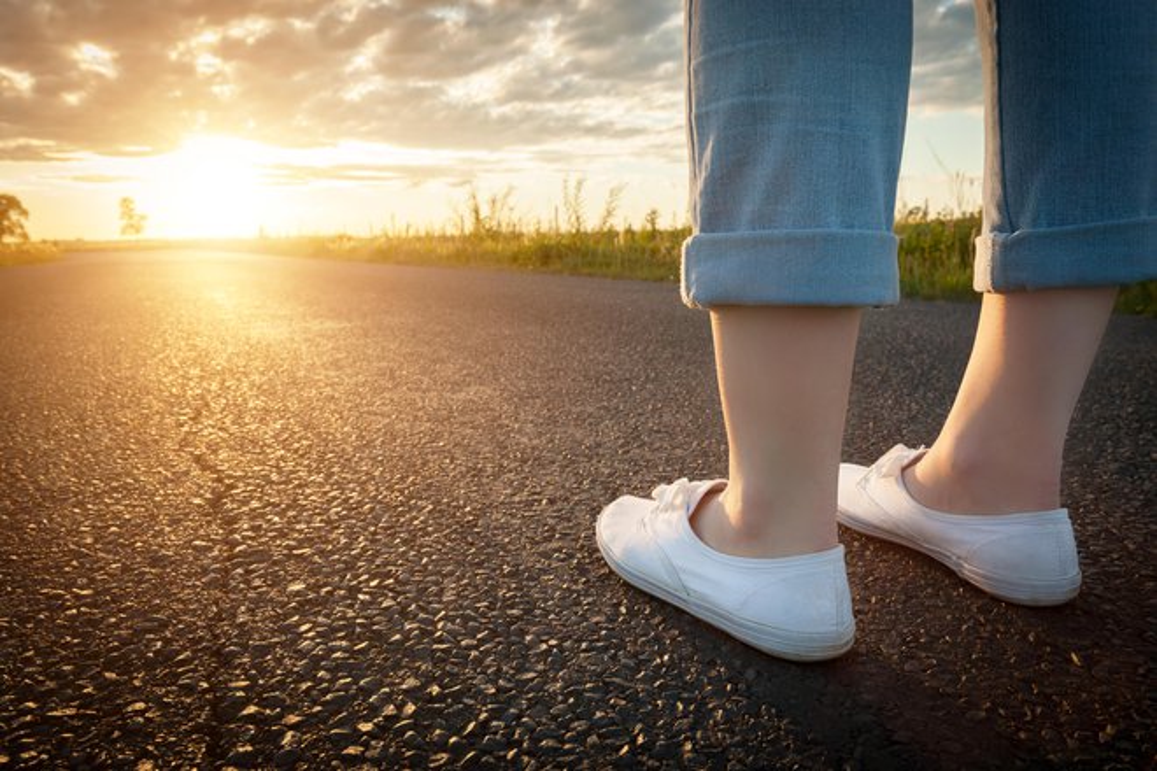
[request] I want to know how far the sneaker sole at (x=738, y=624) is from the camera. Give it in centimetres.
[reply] 77.7
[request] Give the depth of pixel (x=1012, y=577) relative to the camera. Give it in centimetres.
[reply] 82.8
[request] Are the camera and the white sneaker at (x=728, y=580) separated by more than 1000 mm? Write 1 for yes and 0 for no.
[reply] 0
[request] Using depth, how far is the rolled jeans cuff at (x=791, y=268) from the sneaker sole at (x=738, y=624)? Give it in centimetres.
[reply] 25.5
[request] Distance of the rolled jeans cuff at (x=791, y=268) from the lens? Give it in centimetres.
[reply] 69.5
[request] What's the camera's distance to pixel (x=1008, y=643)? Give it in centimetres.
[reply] 77.9
